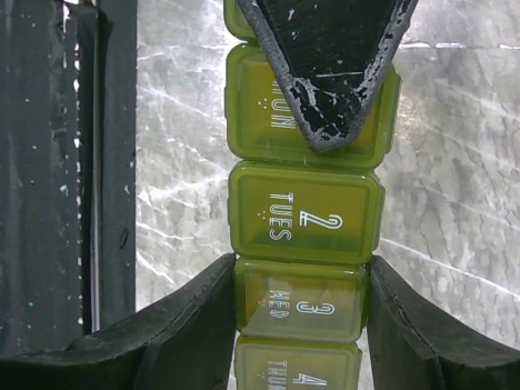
Q1. fingertips to the containers located at (x=303, y=215) under 0.57 inches?
(A) Yes (B) No
A1. (B)

